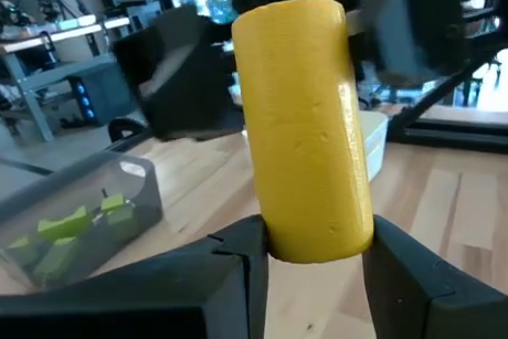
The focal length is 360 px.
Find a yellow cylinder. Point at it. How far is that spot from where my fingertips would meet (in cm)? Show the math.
Where the fingertips would meet: pixel (312, 234), depth ~ 11.0 cm
Yellow cylinder: pixel (294, 65), depth ~ 9.2 cm
Forward = object depth - fingertip depth = 9.2 - 11.0 = -1.8 cm
Right of the fingertips ~ -0.6 cm
Down from the fingertips ~ -4.6 cm
Distance = sqrt(forward**2 + right**2 + down**2) = sqrt((-1.8)**2 + (-0.6)**2 + (-4.6)**2) = 5.0 cm
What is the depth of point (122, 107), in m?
3.447
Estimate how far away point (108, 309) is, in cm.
3.5
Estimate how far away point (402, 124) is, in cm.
60.0
